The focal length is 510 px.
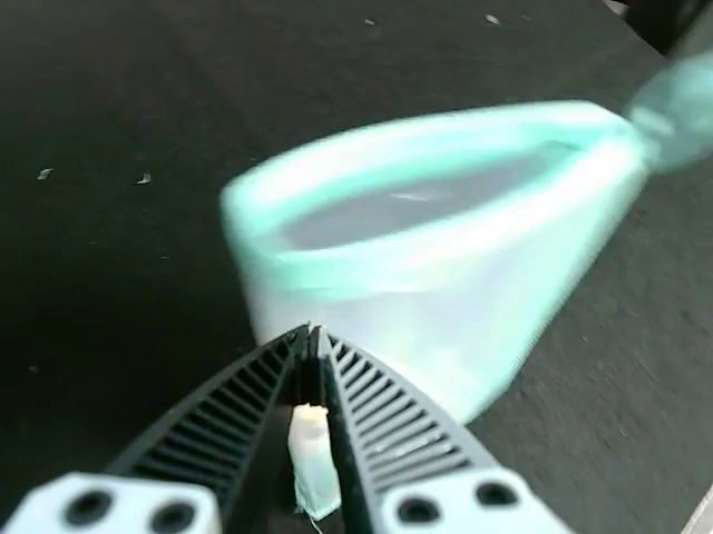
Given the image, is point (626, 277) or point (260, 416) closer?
point (260, 416)

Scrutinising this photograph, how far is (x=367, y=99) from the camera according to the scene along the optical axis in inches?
14.64

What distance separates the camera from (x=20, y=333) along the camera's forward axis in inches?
10.39

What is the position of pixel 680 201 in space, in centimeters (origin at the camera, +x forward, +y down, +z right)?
(41.4, -4.8, 27.3)

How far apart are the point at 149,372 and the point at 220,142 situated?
150 millimetres

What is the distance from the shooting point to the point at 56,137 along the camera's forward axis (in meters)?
0.303

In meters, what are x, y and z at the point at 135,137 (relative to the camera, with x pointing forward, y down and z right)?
(0.316, -0.077, -0.131)

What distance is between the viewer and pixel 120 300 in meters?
0.281

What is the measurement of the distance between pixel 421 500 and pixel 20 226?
28.6cm

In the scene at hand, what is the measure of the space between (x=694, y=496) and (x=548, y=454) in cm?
11.3

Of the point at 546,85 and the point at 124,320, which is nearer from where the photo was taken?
the point at 124,320

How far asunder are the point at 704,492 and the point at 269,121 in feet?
1.253

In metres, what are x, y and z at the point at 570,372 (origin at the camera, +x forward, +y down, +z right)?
(0.335, 0.073, 0.148)

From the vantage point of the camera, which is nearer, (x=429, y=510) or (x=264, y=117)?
(x=429, y=510)

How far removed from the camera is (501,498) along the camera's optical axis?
77 mm

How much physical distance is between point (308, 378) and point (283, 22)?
327mm

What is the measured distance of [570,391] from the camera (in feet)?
1.083

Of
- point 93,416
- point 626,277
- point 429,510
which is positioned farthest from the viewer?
point 626,277

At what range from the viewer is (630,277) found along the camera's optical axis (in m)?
0.374

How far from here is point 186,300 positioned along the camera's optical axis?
0.289m

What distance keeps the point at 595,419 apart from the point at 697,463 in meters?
0.083

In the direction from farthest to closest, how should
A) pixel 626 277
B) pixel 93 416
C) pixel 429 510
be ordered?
1. pixel 626 277
2. pixel 93 416
3. pixel 429 510

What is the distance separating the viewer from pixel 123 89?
0.325 meters
